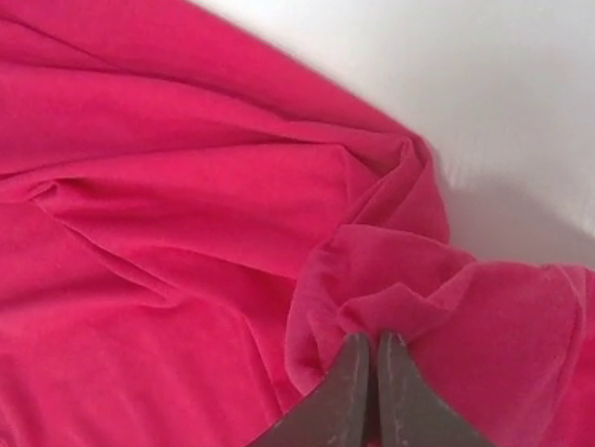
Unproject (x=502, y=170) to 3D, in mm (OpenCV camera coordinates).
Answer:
(90, -23, 267)

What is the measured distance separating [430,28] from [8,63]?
22.1 cm

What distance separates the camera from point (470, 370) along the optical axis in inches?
5.91

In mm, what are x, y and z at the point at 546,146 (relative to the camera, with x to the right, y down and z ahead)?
(106, -33, 260)

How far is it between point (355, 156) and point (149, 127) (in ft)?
0.350

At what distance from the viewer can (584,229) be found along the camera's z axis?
0.842 feet

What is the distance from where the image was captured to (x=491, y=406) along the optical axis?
0.487 ft

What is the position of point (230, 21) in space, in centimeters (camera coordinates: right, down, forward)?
(-3.0, -9.4, 30.9)

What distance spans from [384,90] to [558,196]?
9.0cm

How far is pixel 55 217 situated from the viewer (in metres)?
0.345

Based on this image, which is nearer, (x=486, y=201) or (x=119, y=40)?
(x=486, y=201)

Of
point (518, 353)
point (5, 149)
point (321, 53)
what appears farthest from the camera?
point (5, 149)

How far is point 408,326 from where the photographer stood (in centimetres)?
14.8

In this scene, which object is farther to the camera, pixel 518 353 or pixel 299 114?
pixel 299 114

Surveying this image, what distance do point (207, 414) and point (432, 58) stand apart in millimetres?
207

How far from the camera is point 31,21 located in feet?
1.137

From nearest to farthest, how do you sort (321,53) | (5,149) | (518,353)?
(518,353)
(321,53)
(5,149)

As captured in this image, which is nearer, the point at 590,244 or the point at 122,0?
the point at 590,244

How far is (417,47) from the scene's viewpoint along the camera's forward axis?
277 mm

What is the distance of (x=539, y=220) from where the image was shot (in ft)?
0.864

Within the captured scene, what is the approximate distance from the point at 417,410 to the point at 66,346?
311mm

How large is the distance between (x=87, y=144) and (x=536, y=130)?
22.0cm

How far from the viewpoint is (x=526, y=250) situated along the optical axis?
0.267 m
